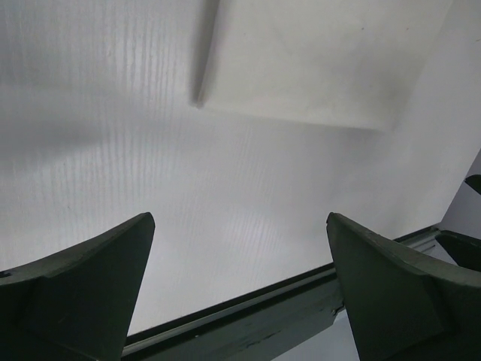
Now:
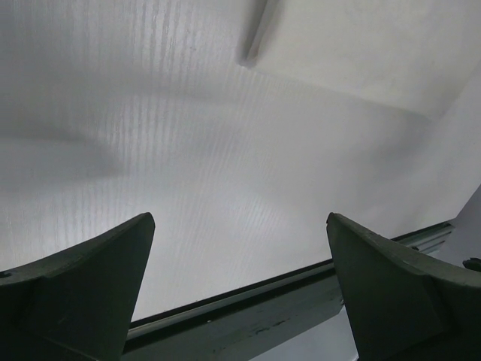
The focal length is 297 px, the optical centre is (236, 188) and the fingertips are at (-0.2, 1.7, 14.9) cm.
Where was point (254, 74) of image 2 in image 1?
[206, 113]
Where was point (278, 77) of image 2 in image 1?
[227, 113]
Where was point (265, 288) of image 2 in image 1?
[253, 301]
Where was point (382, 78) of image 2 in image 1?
[322, 104]
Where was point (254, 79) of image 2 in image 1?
[207, 116]
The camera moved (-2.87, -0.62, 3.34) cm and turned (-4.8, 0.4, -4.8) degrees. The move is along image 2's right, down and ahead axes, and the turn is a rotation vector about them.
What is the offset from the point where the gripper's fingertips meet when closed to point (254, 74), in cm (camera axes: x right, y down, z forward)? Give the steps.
Same point in image 1: (206, 113)
Lens distortion: small
Without the rotation = (206, 113) rotated by (4.8, -0.4, 4.8) degrees = (211, 83)
Shift in x = 211 − 254 = -43 px
Pixels from centre = 211 − 236 = -25 px
Depth = (focal length × move right − pixels from centre × move ahead) ÷ shift = (297 × (-2.87) − (-25) × 3.34) ÷ (-43) = (-852.39 − (-83.5)) ÷ (-43) = -768.89 ÷ (-43) = 17.9 cm
Right of the camera = (x − centre x) × depth ÷ focal length = (254 − 236) × 17.9 ÷ 297 = 1.1 cm
Down from the camera = (y − centre y) × depth ÷ focal length = (74 − 188) × 17.9 ÷ 297 = -6.9 cm
Offset = (right, down, depth) − fingertips = (1.1, -6.9, 17.9) − (-0.2, 1.7, 14.9) = (1.3, -8.6, 3.0) cm
Would closing now pinch that exact spot? no
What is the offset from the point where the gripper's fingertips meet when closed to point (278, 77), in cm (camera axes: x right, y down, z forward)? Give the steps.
Same point in image 1: (227, 113)
Lens distortion: small
Without the rotation = (227, 113) rotated by (4.8, -0.4, 4.8) degrees = (232, 85)
Shift in x = 232 − 278 = -46 px
Pixels from centre = 232 − 236 = -4 px
Depth = (focal length × move right − pixels from centre × move ahead) ÷ shift = (297 × (-2.87) − (-4) × 3.34) ÷ (-46) = (-852.39 − (-13.36)) ÷ (-46) = -839.03 ÷ (-46) = 18.2 cm
Right of the camera = (x − centre x) × depth ÷ focal length = (278 − 236) × 18.2 ÷ 297 = 2.6 cm
Down from the camera = (y − centre y) × depth ÷ focal length = (77 − 188) × 18.2 ÷ 297 = -6.8 cm
Offset = (right, down, depth) − fingertips = (2.6, -6.8, 18.2) − (-0.2, 1.7, 14.9) = (2.8, -8.5, 3.3) cm
Would closing now pinch that exact spot? no
